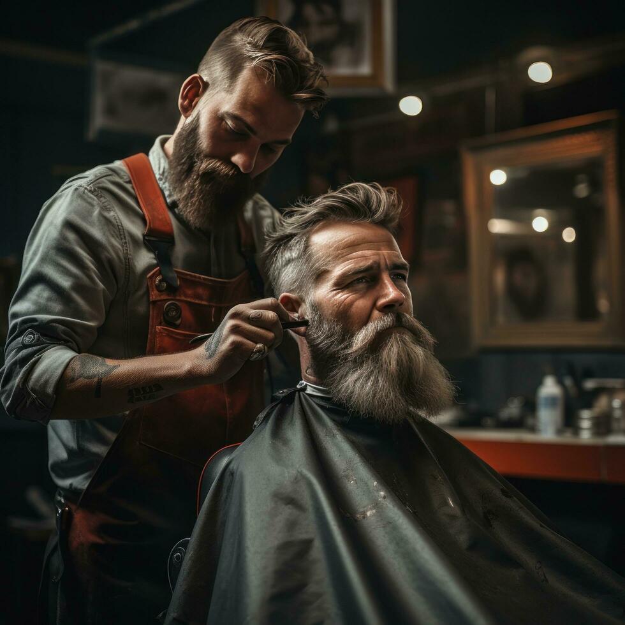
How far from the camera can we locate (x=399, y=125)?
4609 mm

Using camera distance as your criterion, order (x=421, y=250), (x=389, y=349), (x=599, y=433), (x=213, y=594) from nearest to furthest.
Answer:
(x=213, y=594), (x=389, y=349), (x=599, y=433), (x=421, y=250)

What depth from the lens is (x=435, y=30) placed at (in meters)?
4.25

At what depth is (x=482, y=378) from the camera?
4.33 meters

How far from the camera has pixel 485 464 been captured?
6.20ft

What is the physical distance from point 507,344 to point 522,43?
69.7 inches

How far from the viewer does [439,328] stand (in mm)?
4445

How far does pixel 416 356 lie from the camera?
178 cm

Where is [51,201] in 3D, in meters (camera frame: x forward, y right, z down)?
(1.79, -0.66, -0.28)

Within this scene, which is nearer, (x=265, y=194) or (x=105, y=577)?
(x=105, y=577)

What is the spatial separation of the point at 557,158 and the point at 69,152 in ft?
8.69

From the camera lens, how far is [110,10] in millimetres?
3871

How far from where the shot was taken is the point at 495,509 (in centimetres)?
177

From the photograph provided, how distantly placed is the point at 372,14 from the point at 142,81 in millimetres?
1238

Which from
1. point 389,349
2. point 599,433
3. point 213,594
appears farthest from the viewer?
point 599,433

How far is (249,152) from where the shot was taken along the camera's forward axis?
1.81 m

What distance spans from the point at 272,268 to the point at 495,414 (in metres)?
2.51

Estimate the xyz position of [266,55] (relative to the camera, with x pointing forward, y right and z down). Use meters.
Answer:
(1.77, -0.11, -0.64)

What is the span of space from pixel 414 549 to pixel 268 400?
3.28ft

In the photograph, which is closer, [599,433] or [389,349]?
[389,349]

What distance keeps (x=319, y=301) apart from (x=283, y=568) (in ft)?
2.29

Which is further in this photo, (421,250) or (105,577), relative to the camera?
(421,250)

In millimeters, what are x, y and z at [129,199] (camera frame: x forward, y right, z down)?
(1843, -476, -295)
